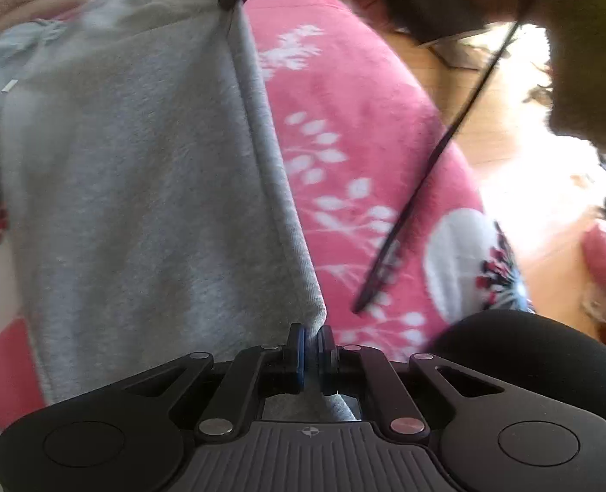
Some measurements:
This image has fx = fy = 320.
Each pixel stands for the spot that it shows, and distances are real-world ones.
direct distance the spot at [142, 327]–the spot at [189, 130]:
14 cm
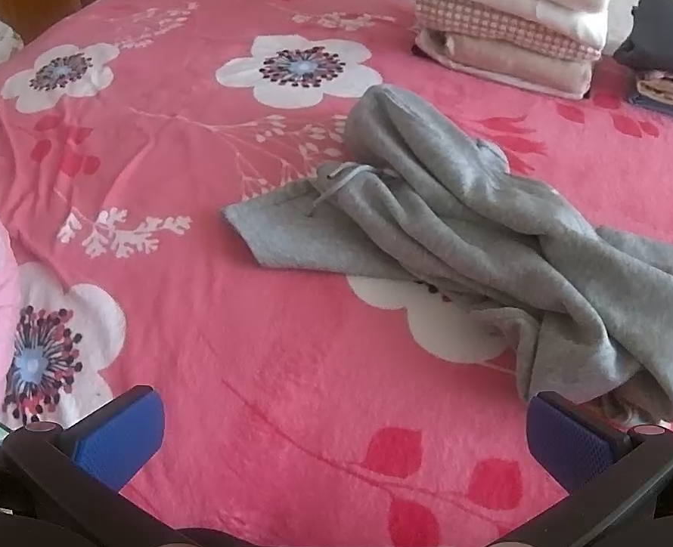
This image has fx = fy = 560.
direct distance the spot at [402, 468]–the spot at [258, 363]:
16 cm
